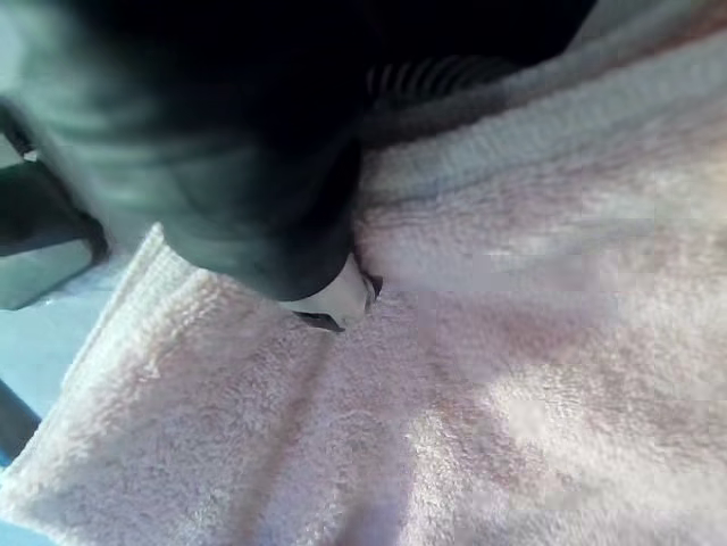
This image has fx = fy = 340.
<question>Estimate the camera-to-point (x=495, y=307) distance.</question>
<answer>about 0.111 meters</answer>
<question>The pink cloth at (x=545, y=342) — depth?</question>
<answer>about 0.112 meters</answer>
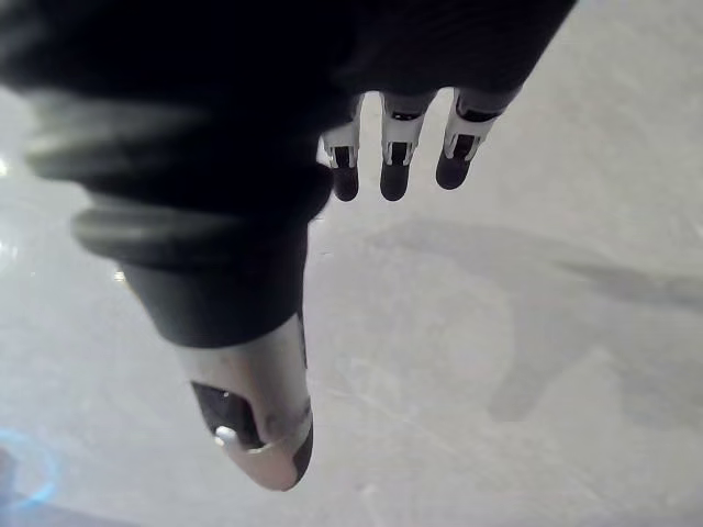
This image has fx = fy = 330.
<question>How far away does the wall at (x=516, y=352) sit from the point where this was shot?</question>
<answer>about 0.214 meters</answer>
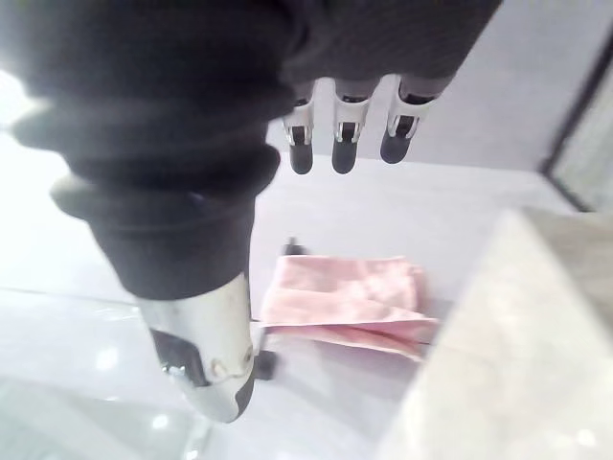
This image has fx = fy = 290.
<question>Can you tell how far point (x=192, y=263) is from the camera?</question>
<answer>about 0.062 meters</answer>
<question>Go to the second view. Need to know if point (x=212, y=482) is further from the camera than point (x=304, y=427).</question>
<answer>yep</answer>
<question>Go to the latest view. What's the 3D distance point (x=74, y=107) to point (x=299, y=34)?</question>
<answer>about 0.039 meters</answer>
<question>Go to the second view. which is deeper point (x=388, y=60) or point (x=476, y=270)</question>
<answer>point (x=476, y=270)</answer>
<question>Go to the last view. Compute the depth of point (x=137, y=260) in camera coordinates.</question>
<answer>about 0.060 meters</answer>
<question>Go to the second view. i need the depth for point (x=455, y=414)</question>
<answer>about 0.203 meters</answer>
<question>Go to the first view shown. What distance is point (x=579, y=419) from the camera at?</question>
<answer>about 0.111 meters</answer>
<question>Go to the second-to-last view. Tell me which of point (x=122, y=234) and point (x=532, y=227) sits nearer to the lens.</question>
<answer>point (x=122, y=234)</answer>
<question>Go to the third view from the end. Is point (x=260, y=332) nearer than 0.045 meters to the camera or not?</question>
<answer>nope</answer>
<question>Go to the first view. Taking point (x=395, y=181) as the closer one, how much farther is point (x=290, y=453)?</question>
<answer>about 0.027 meters</answer>
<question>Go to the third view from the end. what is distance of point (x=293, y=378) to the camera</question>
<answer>about 0.116 meters</answer>
